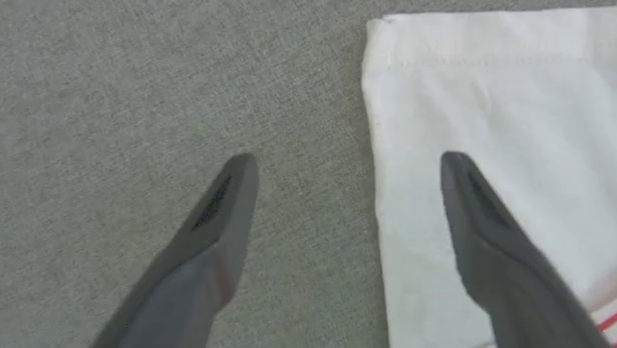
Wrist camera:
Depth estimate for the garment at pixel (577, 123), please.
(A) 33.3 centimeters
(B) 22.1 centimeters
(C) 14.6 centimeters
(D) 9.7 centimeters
C
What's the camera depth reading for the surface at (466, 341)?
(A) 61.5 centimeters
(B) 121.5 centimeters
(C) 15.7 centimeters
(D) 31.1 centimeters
C
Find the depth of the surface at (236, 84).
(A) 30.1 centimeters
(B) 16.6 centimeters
B
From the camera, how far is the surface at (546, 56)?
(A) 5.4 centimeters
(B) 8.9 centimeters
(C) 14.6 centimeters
C
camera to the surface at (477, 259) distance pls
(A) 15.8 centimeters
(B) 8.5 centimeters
B
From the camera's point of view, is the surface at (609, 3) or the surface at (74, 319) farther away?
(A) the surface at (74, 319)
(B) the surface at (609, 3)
A
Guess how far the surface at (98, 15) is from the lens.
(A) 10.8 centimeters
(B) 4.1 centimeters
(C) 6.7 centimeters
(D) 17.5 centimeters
D
